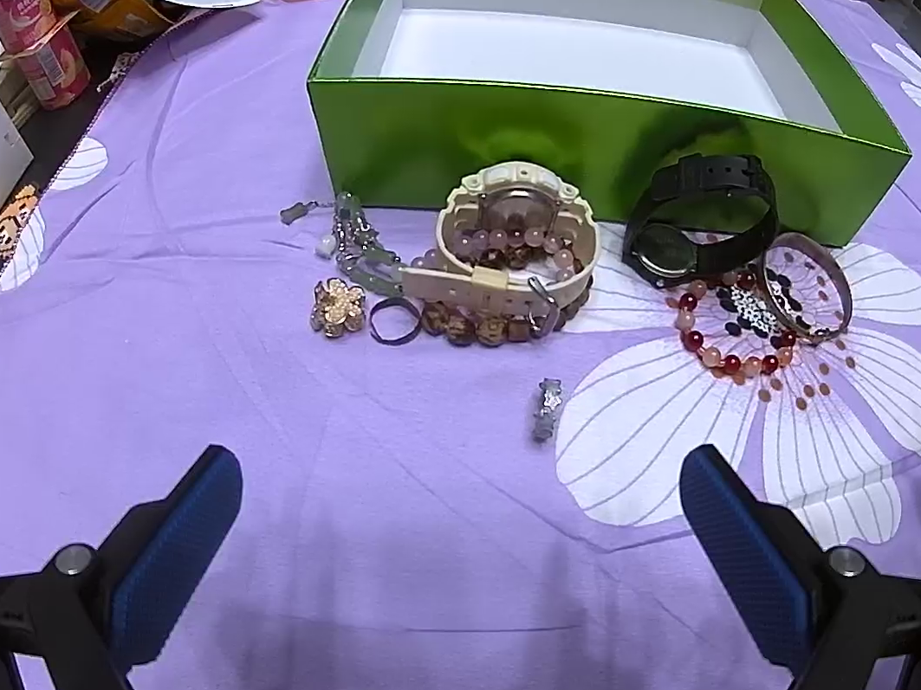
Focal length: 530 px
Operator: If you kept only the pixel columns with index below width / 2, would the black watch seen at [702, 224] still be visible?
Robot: no
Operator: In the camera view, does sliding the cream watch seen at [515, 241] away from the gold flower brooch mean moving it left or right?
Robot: right
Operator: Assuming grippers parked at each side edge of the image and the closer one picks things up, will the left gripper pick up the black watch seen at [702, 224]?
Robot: no
